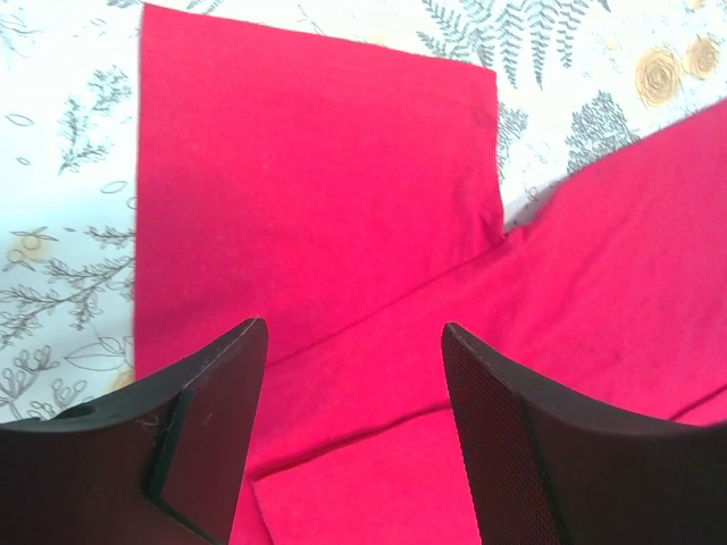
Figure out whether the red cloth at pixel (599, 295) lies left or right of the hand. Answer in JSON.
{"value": "right"}
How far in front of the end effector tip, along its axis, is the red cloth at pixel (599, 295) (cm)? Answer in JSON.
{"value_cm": 9.7}
